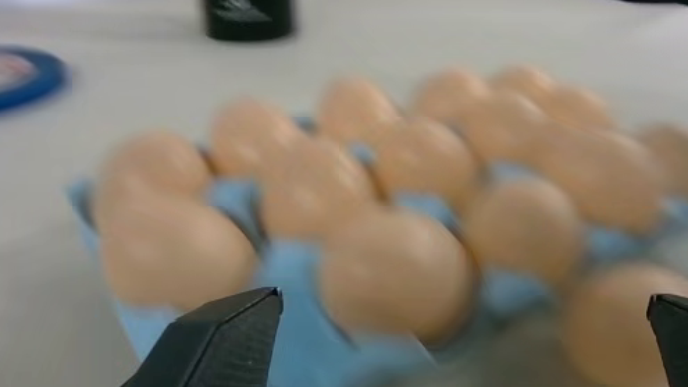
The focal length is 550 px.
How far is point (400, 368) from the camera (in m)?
0.154
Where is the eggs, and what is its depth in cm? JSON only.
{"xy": [402, 273], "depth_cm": 15.0}
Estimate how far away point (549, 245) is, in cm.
17.3
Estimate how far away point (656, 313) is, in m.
0.103
